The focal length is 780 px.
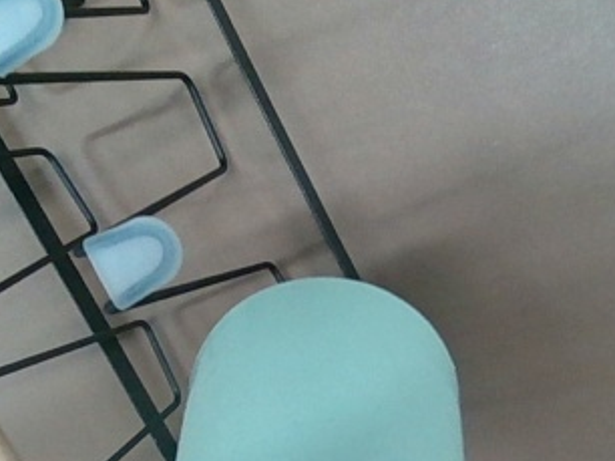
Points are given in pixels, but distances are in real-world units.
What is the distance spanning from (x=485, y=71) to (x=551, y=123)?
0.035 meters

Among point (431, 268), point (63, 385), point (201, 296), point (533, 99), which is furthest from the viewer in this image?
point (63, 385)

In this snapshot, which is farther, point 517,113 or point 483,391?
point 483,391

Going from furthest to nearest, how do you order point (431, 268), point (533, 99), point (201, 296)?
point (201, 296)
point (431, 268)
point (533, 99)

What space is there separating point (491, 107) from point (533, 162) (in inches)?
1.12

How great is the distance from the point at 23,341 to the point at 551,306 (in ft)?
0.878

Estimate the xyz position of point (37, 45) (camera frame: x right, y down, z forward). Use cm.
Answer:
(-6.8, -4.6, 21.2)

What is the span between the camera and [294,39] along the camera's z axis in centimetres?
34.4

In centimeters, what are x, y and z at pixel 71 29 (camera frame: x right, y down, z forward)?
(-10.4, -8.8, 37.0)

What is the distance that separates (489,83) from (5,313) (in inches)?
10.52

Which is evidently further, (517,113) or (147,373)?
(147,373)

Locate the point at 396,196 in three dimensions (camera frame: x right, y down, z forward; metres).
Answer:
(0.039, -0.014, 0.344)

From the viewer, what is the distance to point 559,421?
1.118ft

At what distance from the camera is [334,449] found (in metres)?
0.142

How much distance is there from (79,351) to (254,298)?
23.5 cm

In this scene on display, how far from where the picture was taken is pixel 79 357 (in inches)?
15.88

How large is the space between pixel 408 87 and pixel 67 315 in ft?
0.670

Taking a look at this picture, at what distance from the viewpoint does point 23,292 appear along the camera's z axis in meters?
0.406

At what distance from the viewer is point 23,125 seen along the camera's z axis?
1.263ft

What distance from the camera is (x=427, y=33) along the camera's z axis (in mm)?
328

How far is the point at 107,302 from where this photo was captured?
38.6 centimetres

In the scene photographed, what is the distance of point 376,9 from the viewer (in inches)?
13.08

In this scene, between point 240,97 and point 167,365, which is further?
point 167,365
